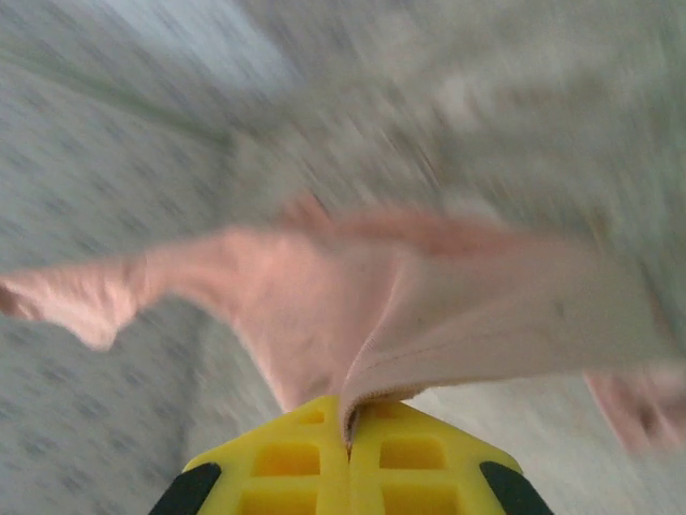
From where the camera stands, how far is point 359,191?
570mm

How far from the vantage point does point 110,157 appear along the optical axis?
80.7cm

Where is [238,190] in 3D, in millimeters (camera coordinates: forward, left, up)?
(870, 220, 140)

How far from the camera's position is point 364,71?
62.5 centimetres

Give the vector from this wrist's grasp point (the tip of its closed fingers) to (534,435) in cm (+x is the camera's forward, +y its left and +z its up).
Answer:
(24.0, -15.1, -10.7)

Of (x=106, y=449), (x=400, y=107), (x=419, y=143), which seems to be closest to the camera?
(x=419, y=143)

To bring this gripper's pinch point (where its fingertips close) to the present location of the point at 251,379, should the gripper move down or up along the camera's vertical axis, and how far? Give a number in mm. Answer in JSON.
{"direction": "down", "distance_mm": 158}

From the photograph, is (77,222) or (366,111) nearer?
(366,111)

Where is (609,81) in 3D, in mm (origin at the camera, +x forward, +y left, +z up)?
(353, -226, 151)

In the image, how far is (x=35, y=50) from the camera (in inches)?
28.48

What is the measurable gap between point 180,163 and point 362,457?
937mm

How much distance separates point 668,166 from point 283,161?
1.890ft

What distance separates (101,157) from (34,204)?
0.478 feet

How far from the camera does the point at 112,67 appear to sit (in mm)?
752

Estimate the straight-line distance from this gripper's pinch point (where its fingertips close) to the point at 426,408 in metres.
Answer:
0.351

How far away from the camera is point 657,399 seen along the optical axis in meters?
0.273

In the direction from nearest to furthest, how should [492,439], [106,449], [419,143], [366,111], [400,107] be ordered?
[492,439] < [419,143] < [400,107] < [366,111] < [106,449]

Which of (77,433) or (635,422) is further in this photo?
(77,433)

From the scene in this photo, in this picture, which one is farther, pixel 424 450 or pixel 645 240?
pixel 645 240

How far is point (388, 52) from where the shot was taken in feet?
1.945

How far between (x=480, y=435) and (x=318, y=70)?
608 mm

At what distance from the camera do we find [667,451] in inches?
10.66

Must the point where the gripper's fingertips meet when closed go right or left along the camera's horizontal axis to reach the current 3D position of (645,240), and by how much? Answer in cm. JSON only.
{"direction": "right", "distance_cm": 22.2}

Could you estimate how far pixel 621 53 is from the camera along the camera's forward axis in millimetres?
350

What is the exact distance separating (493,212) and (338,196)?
0.836 feet

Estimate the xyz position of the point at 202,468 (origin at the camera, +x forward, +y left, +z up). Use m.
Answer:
(0.063, 0.022, -0.032)

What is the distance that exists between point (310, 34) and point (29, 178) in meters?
0.538
